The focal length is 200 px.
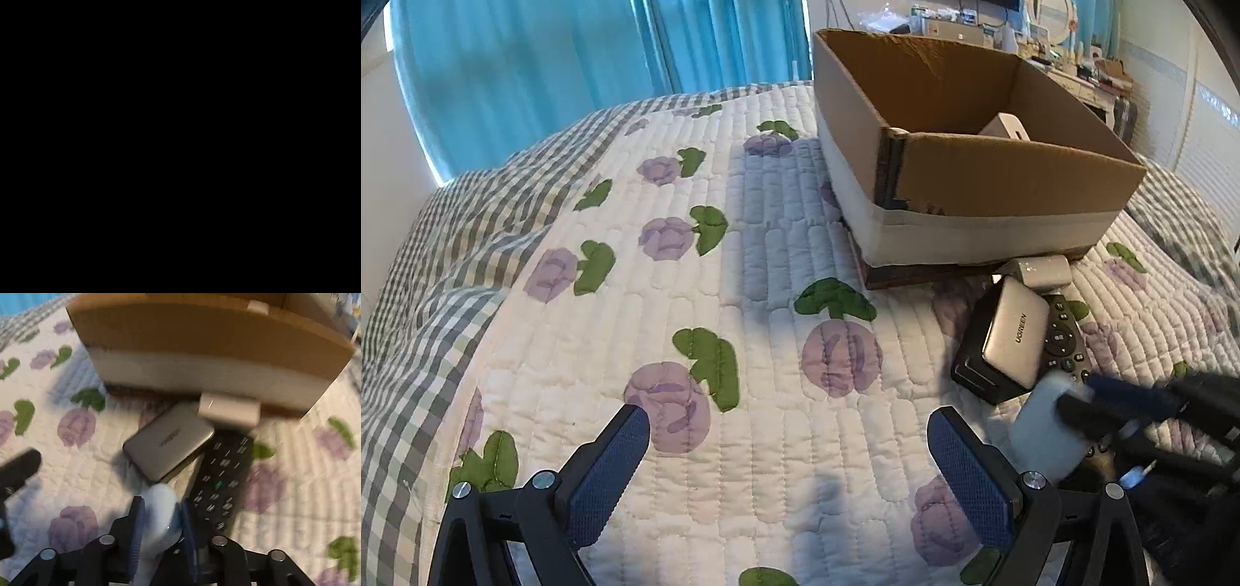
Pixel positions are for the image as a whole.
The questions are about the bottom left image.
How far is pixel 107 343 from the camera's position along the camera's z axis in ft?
0.429

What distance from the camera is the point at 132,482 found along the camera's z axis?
0.522 feet

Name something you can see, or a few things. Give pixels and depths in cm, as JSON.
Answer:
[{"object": "white case", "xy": [160, 515], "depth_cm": 11.0}, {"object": "box", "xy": [211, 333], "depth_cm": 11.6}, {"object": "remote", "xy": [224, 483], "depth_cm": 15.0}]

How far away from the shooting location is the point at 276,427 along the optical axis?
0.581 feet

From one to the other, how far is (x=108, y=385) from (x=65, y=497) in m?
0.116

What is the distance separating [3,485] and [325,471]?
23.5 centimetres

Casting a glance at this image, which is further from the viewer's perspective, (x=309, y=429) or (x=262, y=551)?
(x=309, y=429)

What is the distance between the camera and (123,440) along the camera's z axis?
17.8cm

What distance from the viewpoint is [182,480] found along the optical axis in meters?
0.161

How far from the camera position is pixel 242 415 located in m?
0.162

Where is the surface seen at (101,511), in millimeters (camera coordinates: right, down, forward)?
(-64, 59, 144)

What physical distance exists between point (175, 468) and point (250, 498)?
6.6cm

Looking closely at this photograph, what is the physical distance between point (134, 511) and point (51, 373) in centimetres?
22.6

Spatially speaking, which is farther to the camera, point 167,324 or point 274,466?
point 274,466

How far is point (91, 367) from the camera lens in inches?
8.75

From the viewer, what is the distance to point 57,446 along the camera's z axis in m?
0.172

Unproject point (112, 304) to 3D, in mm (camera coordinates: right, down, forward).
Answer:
(-41, -89, 100)

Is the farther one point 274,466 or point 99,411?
point 99,411
